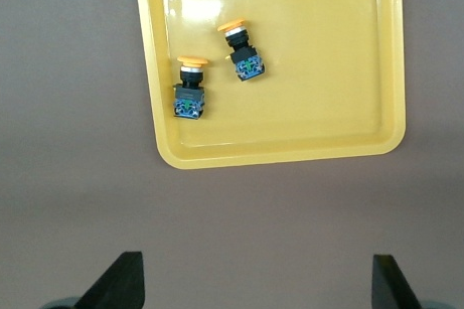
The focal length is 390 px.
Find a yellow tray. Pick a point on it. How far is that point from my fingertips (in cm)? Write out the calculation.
Where the fingertips would meet: pixel (261, 263), depth ≈ 16.4 cm
Yellow tray: pixel (321, 11), depth ≈ 52.3 cm
Ahead = object depth − fingertip depth = 52.3 − 16.4 = 35.9 cm
Right of the fingertips ≈ 5.7 cm
Down from the fingertips ≈ -20.7 cm
Distance = √(ahead² + right² + down²) = √(35.9² + 5.7² + (-20.7)²) = 41.8 cm
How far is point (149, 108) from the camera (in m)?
0.539
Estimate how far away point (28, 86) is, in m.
0.530
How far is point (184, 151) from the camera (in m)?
0.539
